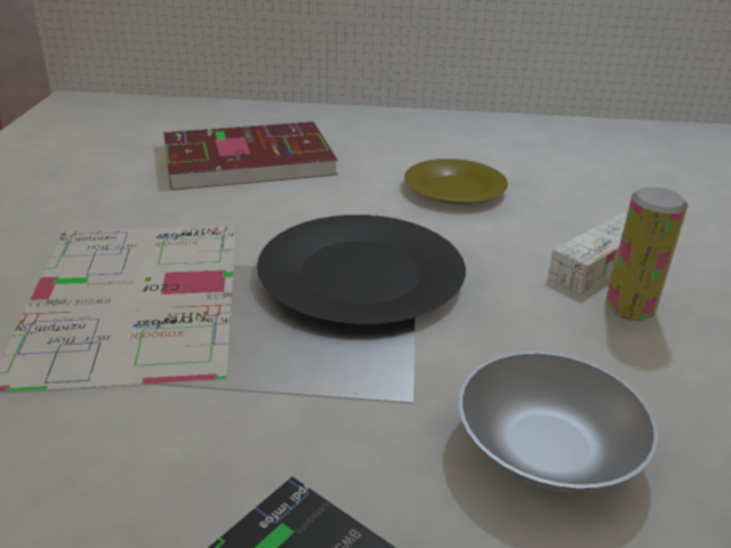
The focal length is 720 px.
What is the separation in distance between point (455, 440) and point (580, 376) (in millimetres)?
130

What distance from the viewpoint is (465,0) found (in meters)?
1.204

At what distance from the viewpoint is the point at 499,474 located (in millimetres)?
571

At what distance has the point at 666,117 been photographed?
4.217ft

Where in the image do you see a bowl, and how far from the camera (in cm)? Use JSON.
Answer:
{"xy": [557, 421], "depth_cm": 61.8}

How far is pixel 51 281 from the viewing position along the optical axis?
78.6cm

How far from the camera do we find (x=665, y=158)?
3.740 feet

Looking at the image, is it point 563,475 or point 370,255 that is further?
point 370,255

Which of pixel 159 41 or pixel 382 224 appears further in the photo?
pixel 159 41

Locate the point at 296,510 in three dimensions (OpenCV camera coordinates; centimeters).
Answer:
(-4.5, 15.3, 46.2)

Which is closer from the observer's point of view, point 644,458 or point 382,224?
point 644,458

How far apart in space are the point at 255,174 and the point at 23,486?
567 millimetres

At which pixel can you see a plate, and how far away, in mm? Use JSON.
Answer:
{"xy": [361, 268], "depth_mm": 819}

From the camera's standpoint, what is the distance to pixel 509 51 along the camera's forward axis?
4.079 ft

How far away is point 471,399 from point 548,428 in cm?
7.2

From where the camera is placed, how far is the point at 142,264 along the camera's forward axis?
2.695 ft

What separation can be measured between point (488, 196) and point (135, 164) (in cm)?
51.8

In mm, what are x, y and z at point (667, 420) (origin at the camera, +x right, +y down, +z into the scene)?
(265, 129, 629)

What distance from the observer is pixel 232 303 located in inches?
29.96
